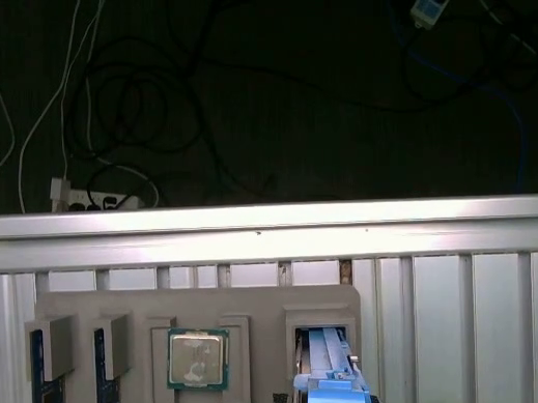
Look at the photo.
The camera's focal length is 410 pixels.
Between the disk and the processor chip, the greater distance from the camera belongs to the processor chip.
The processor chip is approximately 37 mm in width.
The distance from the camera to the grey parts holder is 261 mm.
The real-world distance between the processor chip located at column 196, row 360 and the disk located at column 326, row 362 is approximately 110 mm.
